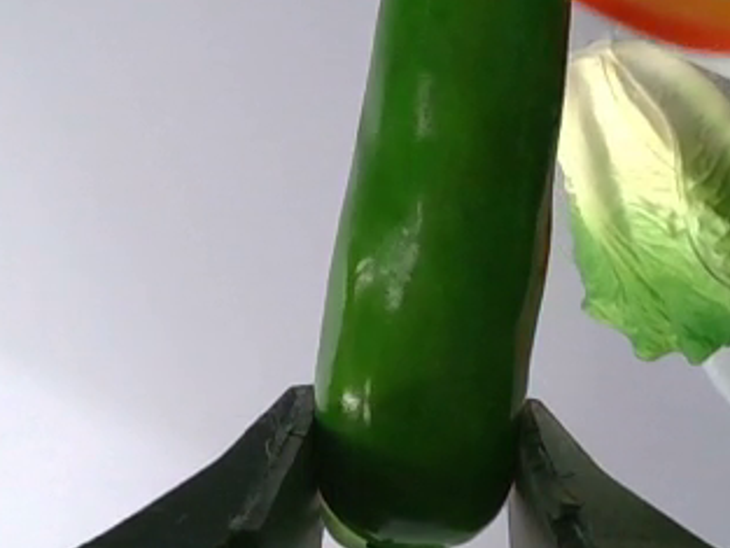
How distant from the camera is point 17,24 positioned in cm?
61.8

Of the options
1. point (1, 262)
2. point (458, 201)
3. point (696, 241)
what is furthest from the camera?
point (1, 262)

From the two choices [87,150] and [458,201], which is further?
[87,150]

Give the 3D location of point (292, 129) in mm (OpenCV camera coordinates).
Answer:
(-48, -98, 623)

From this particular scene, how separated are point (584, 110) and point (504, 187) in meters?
0.334

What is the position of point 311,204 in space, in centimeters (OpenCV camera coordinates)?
(-3.5, -4.7, 62.3)

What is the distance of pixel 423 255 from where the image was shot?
4.86 inches

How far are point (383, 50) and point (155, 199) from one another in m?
0.510

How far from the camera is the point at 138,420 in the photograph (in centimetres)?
61.7

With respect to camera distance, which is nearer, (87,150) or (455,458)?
(455,458)

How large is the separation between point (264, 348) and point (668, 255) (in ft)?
0.953

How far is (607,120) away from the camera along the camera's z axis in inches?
17.06

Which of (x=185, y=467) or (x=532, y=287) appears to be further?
(x=185, y=467)

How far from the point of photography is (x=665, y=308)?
459 mm

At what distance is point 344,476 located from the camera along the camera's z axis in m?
0.126

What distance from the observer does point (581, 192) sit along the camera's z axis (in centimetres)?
45.8

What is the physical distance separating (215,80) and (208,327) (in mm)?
166

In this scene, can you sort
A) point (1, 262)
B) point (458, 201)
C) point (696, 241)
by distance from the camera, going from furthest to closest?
point (1, 262)
point (696, 241)
point (458, 201)

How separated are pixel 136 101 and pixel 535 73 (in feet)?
1.744

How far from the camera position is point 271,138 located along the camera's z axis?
2.044 feet

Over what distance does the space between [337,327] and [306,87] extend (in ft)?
1.681

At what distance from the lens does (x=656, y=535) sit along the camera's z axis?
0.083 m

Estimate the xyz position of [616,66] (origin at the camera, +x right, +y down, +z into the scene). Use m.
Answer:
(0.120, -0.099, 0.426)
